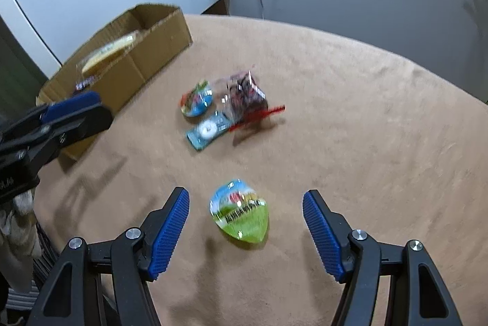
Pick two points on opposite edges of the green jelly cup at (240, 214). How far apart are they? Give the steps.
Actual size ≈ 3.7 cm
Edges: (223, 232), (258, 196)
Size in the image = √((258 − 223)² + (232 − 196)²) = 50 px
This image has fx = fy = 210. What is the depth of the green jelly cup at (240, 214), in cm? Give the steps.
Distance = focal length × actual size / size in the image = 210 × 3.7 / 50 = 15.5 cm
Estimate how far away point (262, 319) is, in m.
0.119
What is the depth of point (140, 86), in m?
0.260
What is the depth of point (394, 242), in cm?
13.0
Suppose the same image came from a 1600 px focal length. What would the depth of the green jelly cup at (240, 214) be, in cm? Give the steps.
Distance = focal length × actual size / size in the image = 1600 × 3.7 / 50 = 118.4 cm
